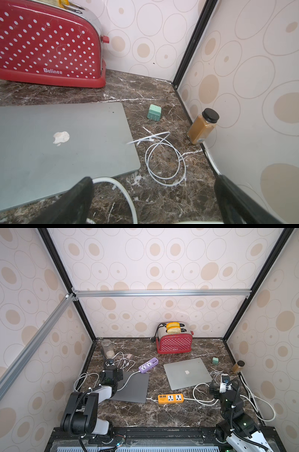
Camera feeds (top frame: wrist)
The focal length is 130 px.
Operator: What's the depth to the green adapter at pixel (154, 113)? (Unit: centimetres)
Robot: 39.8 centimetres from the camera.
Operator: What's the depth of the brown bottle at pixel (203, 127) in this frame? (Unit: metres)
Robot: I'd say 0.336 metres.
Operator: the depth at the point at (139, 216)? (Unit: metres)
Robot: Somewhere near 0.230 metres.
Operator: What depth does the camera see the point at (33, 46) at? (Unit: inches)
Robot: Maybe 12.6 inches.
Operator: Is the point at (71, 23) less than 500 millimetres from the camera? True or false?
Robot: true
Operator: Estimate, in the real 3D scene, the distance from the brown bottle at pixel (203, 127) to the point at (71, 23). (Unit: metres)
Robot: ~0.414 metres
